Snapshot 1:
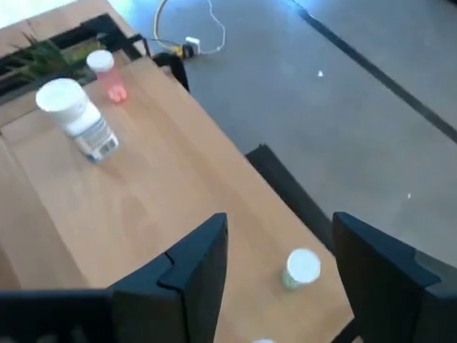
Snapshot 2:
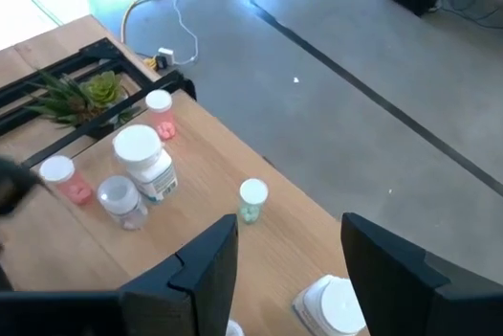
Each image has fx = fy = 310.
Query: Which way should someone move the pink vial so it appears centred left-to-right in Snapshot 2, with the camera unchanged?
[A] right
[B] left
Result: [A] right
